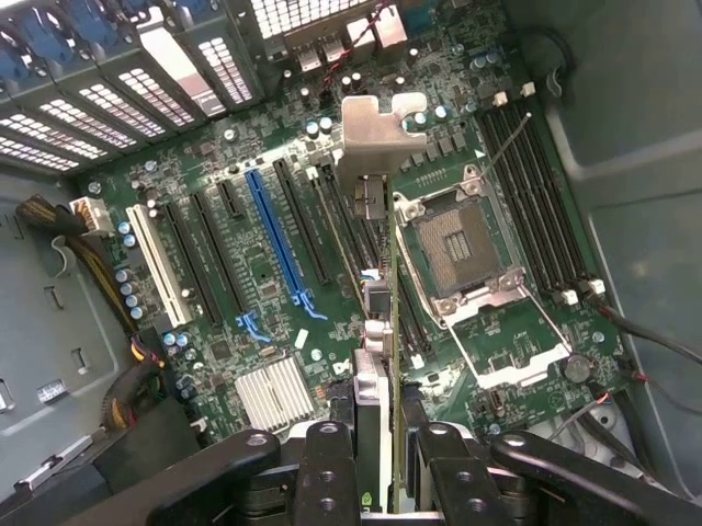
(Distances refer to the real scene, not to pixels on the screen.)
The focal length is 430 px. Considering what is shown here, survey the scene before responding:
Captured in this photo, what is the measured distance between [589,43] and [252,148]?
0.217 meters

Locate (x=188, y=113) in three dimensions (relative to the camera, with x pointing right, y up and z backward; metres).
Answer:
(-0.102, 0.098, -0.272)

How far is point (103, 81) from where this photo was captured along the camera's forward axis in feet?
0.665

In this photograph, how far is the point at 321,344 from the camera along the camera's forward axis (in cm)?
30.5

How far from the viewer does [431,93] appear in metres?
0.301

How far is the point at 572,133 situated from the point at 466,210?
8.7 centimetres

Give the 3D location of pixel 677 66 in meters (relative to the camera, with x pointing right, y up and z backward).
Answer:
(0.153, 0.094, -0.199)

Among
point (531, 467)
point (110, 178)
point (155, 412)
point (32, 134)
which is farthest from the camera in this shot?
point (110, 178)

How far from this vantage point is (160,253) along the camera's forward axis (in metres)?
0.291

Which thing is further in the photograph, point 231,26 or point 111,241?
point 111,241

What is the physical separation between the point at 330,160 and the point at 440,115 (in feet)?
0.271

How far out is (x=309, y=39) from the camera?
27.6cm

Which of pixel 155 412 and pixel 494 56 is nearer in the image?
pixel 155 412

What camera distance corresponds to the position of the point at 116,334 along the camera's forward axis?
0.286 m

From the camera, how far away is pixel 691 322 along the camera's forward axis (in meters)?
0.244

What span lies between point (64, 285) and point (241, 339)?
4.44 inches

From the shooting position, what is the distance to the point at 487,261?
30.5 cm
